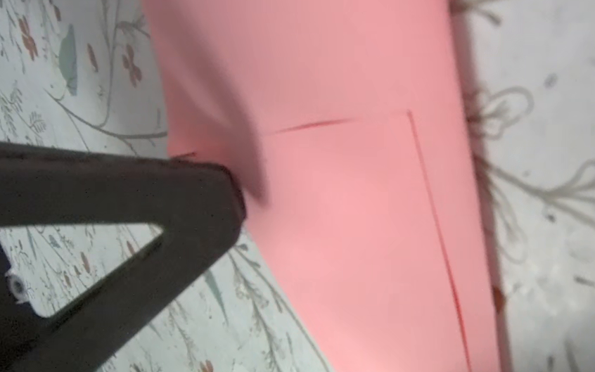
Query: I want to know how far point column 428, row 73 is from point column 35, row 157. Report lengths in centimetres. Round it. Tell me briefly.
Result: Somewhere around 8 cm.
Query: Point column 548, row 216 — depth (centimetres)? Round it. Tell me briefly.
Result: Roughly 6 cm from the viewpoint.
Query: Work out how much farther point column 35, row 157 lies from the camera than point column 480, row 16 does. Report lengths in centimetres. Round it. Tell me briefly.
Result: Point column 35, row 157 is farther by 5 cm.
